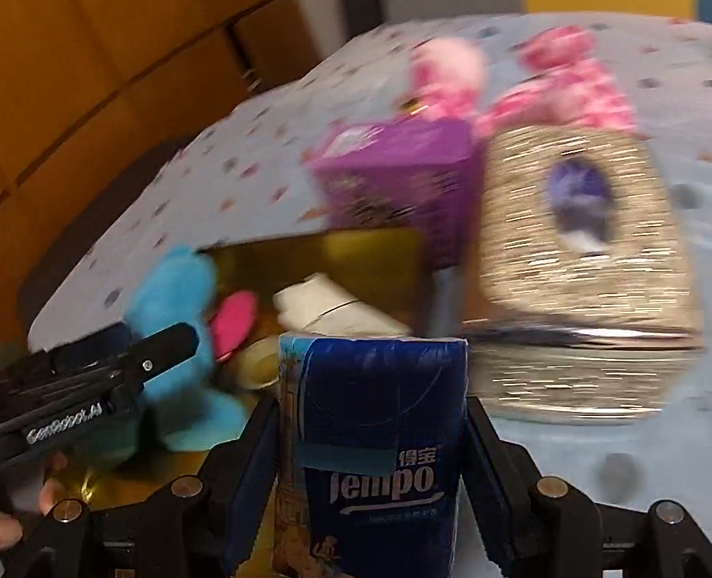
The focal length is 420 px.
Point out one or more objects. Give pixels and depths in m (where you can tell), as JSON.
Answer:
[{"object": "blue Tempo tissue pack", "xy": [377, 452], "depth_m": 0.098}, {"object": "blue plush", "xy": [179, 315]}]

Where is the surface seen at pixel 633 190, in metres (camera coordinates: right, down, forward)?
(0.147, -0.053, 0.184)

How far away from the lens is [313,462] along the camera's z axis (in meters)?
0.10

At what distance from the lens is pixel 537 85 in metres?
0.31

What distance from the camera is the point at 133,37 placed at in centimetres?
84.7

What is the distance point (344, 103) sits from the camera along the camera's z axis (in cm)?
58.8

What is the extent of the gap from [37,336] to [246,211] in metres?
0.41

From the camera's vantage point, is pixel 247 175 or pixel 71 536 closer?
pixel 71 536

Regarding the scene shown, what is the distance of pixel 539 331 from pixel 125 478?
331 mm

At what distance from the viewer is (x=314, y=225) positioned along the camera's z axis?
42.0 cm

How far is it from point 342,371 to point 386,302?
22.0 centimetres

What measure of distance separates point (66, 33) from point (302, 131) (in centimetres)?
74.8

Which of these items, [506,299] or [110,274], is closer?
[506,299]

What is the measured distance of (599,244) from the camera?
16.9cm

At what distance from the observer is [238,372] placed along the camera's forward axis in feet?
0.99

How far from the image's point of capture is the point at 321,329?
29.3 centimetres

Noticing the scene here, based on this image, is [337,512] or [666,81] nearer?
[337,512]

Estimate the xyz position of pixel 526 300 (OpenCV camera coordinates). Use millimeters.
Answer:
(72, 5, 167)
